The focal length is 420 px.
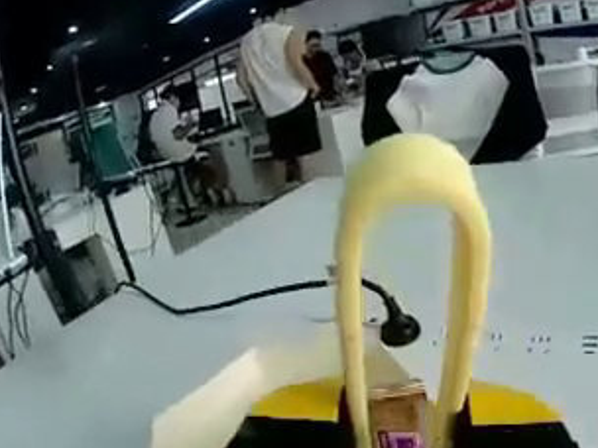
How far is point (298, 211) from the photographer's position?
0.86m

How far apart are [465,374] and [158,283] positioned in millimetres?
663

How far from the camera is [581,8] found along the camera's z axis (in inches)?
122.41

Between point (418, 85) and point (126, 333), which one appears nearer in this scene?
point (126, 333)

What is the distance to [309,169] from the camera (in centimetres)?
361.2

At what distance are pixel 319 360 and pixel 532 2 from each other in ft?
15.64

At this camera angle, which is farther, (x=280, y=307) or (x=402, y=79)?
(x=402, y=79)

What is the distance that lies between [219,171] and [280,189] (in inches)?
32.83

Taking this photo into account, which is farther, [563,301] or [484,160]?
[484,160]

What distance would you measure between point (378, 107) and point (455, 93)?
210mm

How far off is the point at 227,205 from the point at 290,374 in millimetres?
4517

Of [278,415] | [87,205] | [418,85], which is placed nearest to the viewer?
[278,415]

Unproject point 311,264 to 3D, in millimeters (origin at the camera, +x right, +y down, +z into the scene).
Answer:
(17, 56, 579)

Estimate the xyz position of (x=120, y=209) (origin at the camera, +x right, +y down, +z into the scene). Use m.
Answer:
(-0.892, -0.057, 1.924)

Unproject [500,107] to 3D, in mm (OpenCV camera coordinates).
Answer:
(446, -265, 824)

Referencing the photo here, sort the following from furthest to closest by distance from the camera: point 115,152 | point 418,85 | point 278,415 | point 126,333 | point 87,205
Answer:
point 87,205
point 115,152
point 418,85
point 126,333
point 278,415

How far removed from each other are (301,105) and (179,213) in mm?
2553

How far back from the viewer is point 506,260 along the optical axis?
1.367 feet

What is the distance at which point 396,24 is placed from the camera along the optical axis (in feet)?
11.07

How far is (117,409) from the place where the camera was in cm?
36.3

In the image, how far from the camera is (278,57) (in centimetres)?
282.6

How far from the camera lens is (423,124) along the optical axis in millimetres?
959

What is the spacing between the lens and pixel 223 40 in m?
5.68
